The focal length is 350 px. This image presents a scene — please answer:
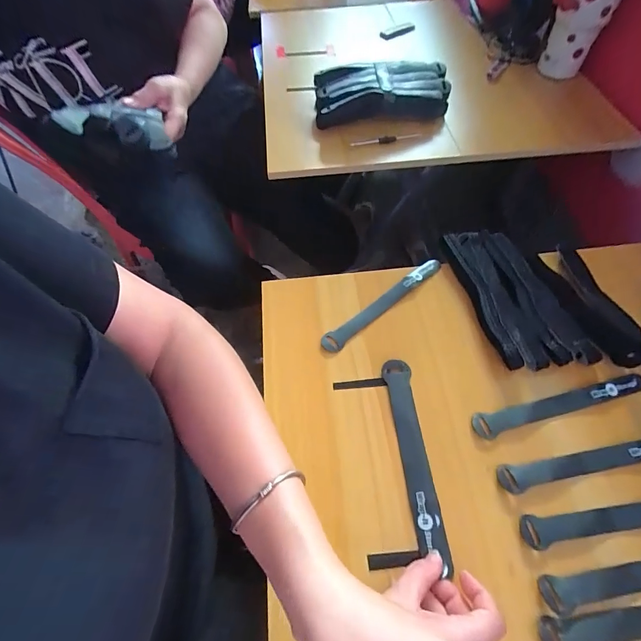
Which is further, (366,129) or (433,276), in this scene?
(366,129)

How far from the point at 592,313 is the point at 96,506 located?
0.510 meters

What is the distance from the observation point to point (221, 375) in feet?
0.915

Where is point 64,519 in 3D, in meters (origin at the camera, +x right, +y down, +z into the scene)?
(-0.127, 0.099, 0.176)

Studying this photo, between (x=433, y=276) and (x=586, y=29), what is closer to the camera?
(x=433, y=276)

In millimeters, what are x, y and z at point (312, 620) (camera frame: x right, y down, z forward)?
(-4, 154, 180)

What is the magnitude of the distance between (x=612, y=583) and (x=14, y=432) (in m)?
0.446

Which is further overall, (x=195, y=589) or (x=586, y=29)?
(x=586, y=29)

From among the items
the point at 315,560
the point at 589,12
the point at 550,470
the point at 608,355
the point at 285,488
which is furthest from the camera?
the point at 589,12

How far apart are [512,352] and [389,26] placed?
1142 millimetres

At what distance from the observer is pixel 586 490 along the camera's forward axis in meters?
0.337

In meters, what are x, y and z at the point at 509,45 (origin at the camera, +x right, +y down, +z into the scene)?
(0.442, -0.644, 0.825)

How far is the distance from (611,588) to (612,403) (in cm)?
17.5

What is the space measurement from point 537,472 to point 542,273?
0.811 feet

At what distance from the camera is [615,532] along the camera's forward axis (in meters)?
0.319

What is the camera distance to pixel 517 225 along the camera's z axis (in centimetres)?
78.3

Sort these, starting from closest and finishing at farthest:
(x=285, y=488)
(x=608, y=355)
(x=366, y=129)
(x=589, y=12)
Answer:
1. (x=285, y=488)
2. (x=608, y=355)
3. (x=366, y=129)
4. (x=589, y=12)

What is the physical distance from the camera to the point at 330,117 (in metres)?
0.625

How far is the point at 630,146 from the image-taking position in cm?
65.2

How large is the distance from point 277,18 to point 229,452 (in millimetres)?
1796

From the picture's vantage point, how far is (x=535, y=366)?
1.317 ft

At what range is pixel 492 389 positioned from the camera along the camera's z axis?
0.391 metres

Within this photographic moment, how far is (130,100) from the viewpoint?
569 millimetres
